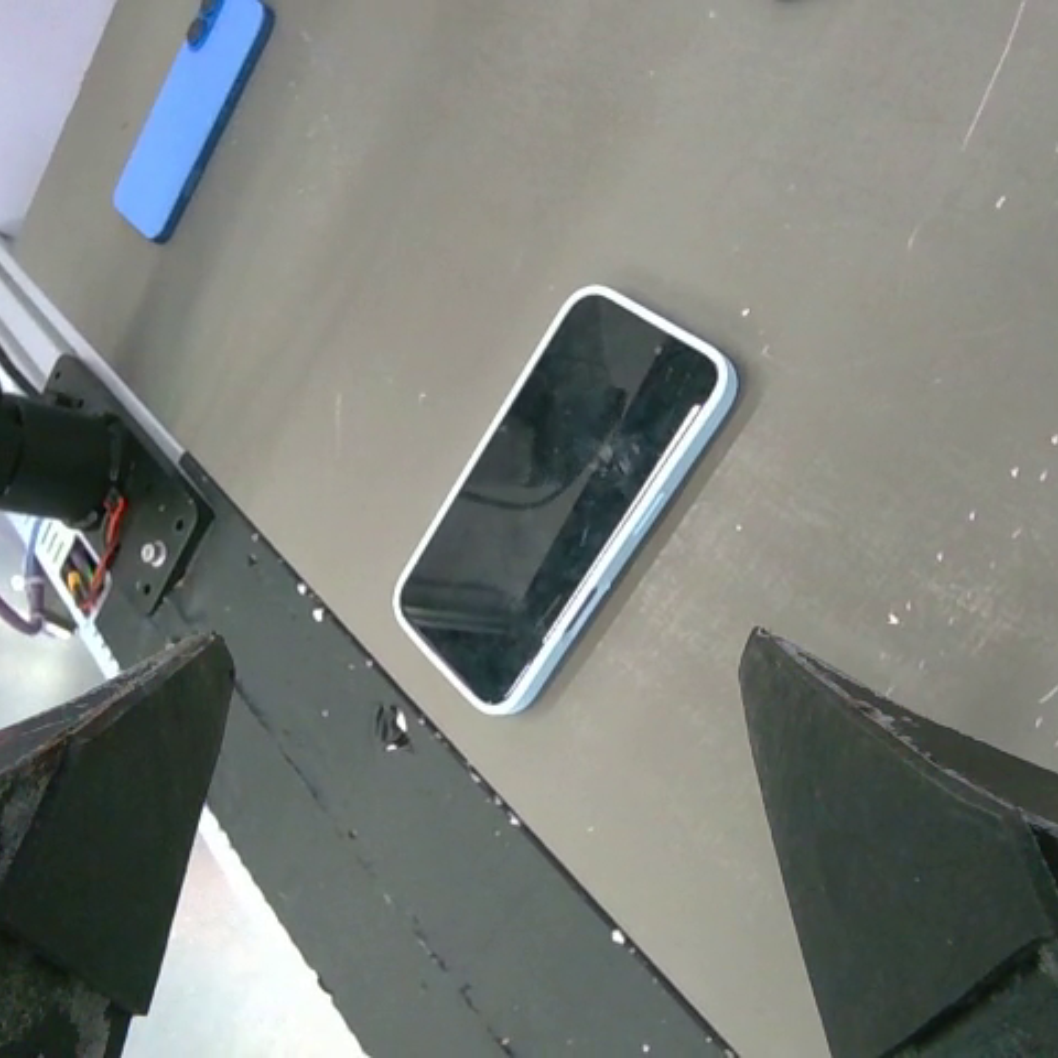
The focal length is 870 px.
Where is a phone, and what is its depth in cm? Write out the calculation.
Location: (622, 397)
Edges: (439, 669), (669, 324)
Span in the image = √((669 − 439)² + (669 − 324)²) = 415 px
Physical span ≈ 15.1 cm
Depth = focal length × physical span ÷ span in the image = 870 × 15.1 ÷ 415 = 31.7 cm
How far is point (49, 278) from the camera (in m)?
0.60
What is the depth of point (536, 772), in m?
0.31
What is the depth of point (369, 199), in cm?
41.0
